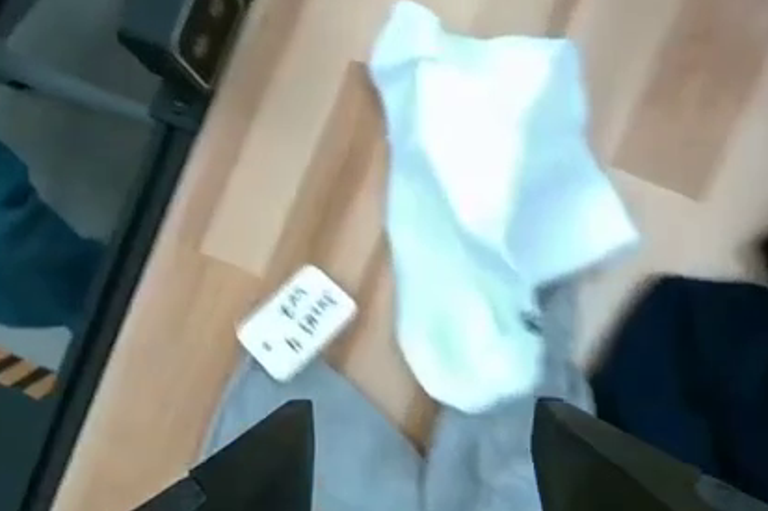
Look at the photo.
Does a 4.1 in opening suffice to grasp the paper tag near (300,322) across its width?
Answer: yes
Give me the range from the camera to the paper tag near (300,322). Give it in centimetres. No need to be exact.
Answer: 28
